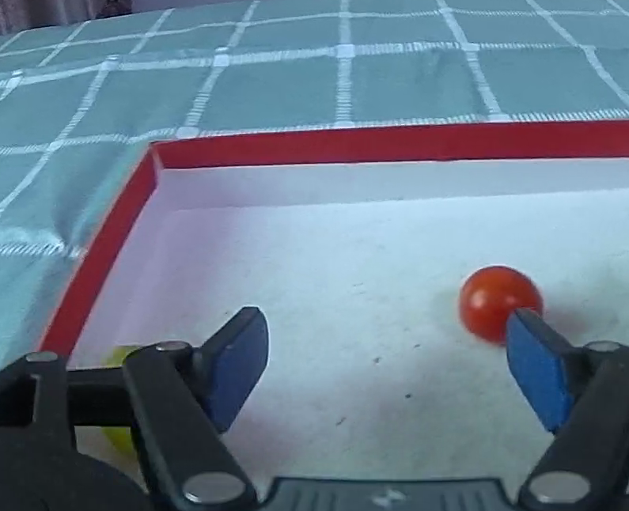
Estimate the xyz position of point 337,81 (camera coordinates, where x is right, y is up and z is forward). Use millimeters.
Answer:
(14, 112, 369)

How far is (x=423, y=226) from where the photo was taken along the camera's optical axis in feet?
0.791

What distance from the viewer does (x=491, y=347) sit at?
0.622 ft

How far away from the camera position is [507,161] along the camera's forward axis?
0.244 metres

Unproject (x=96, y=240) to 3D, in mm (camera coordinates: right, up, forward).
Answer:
(-79, 4, 203)

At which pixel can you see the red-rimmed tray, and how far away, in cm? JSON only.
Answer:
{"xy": [104, 245], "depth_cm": 20.8}

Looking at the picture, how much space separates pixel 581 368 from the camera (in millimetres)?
95

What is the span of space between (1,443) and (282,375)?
0.125 metres

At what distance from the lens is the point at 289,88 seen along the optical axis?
36.5cm

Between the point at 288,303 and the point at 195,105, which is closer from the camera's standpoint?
the point at 288,303

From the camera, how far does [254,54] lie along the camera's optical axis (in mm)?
413

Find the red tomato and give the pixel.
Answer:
[496,304]

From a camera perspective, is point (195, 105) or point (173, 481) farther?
point (195, 105)

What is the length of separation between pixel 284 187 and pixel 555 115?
0.169m

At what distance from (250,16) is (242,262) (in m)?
0.342

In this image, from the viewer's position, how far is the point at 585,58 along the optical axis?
37.4cm

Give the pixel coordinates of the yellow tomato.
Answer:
[118,435]

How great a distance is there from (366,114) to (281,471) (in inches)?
8.84

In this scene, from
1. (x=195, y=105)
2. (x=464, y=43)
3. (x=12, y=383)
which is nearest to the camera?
(x=12, y=383)

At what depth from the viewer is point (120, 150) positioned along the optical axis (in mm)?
320
